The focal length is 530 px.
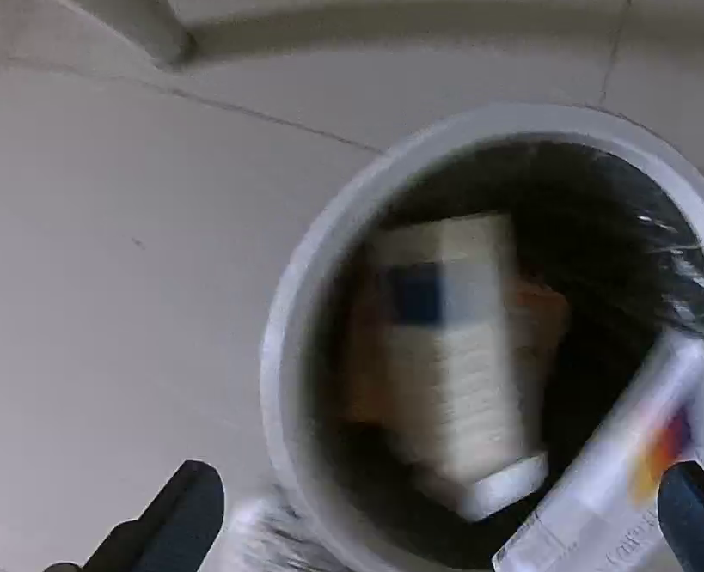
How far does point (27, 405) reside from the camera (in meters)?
0.482

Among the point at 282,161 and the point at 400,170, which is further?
the point at 282,161

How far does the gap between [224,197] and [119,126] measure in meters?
0.132

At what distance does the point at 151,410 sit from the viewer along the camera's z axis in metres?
0.490

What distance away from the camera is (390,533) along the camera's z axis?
24.6 cm

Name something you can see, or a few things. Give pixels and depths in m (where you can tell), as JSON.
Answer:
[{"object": "bin", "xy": [297, 330], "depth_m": 0.226}, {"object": "text-printed carton", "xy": [452, 347]}, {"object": "smooth pale tiled floor", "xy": [5, 244], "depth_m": 0.461}]

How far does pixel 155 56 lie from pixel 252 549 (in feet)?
1.496

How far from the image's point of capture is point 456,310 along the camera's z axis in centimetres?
27.0

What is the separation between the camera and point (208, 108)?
459mm

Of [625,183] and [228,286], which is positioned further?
[228,286]

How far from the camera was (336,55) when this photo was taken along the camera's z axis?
1.507 feet

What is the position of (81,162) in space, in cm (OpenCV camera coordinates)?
(-26.9, -12.0, 45.7)

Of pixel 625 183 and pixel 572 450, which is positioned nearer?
pixel 625 183

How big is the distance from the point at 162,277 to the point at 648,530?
0.440 meters

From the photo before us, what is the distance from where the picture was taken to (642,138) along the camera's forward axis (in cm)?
21.5

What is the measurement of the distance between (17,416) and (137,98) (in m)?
0.354

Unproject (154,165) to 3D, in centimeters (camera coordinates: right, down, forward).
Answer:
(-18.9, -11.3, 46.3)

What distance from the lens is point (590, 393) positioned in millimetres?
334
